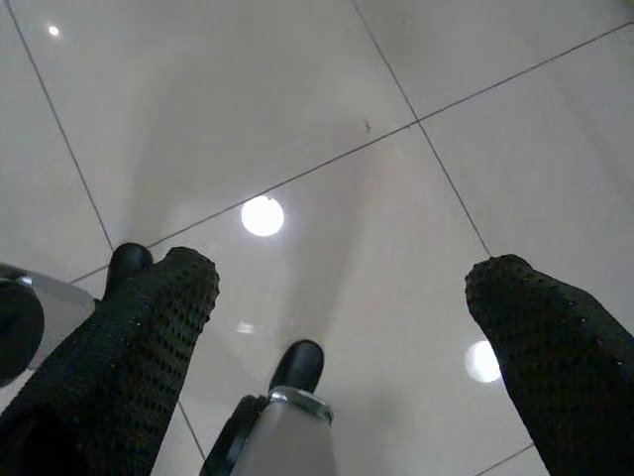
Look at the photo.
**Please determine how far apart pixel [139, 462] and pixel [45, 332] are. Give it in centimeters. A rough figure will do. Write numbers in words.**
thirty-six centimetres

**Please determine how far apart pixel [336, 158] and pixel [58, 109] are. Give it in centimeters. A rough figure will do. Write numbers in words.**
forty-five centimetres

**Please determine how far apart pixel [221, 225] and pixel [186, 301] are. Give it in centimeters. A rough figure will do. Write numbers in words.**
fifty-five centimetres

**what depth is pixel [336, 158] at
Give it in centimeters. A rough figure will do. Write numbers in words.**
sixty-four centimetres

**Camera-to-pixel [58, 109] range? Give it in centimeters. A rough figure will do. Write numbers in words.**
sixty-three centimetres

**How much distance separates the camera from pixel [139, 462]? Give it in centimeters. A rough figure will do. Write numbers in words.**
six centimetres

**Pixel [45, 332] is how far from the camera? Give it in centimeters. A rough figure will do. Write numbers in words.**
thirty-five centimetres

